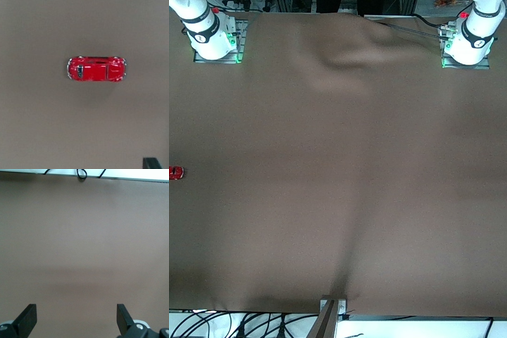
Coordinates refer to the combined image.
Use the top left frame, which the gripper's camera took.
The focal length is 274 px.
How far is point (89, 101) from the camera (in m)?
0.551
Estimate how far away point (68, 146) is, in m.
0.570
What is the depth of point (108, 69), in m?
0.507
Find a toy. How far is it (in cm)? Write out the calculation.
Pixel: (96, 69)
Opposite edges: (67, 68), (125, 69)
Apparent size = √((125 − 67)² + (69 − 68)²) = 58 px
Actual size ≈ 11.1 cm
Depth = focal length × actual size / apparent size = 274 × 11.1 / 58 = 52.4 cm
